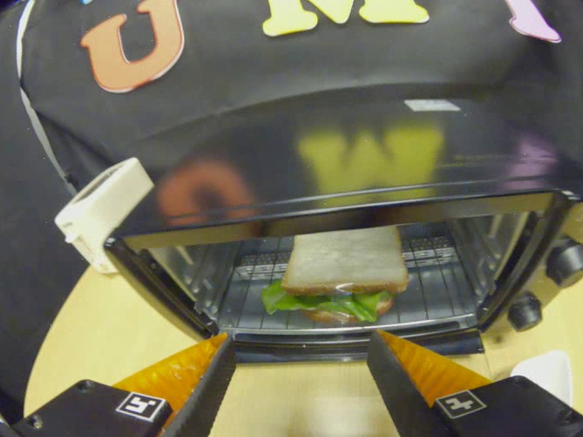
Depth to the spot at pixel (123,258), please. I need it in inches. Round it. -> 7 inches
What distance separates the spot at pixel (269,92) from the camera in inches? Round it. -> 19 inches
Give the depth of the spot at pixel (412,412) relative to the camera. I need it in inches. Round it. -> 3 inches
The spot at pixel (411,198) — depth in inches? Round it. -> 6 inches
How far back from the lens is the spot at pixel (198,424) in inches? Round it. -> 3 inches
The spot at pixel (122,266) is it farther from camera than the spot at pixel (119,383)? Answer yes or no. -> Yes
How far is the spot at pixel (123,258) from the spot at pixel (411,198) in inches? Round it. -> 8 inches
